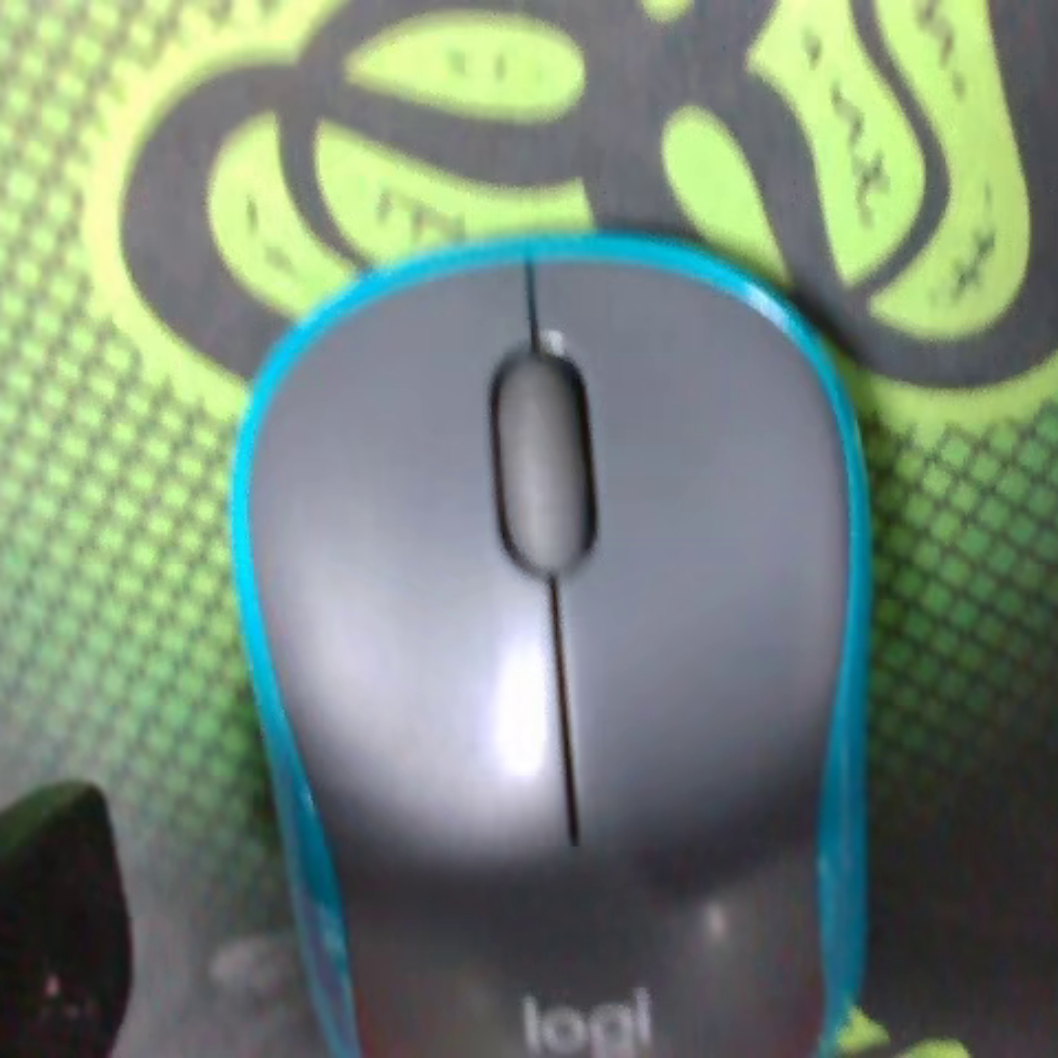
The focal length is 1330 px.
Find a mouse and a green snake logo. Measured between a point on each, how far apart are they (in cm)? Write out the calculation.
Mouse: pixel (549, 508), depth ≈ 11.4 cm
Green snake logo: pixel (918, 164), depth ≈ 13.1 cm
Offset across the image ≈ 4.9 cm
Depth offset = 13.1 − 11.4 = 1.7 cm
Straight-line distance = √(offset across the image² + depth offset²) = √(4.9² + 1.7²) = 5.2 cm
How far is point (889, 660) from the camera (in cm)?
14.6
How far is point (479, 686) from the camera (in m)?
0.112
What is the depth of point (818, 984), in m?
0.123
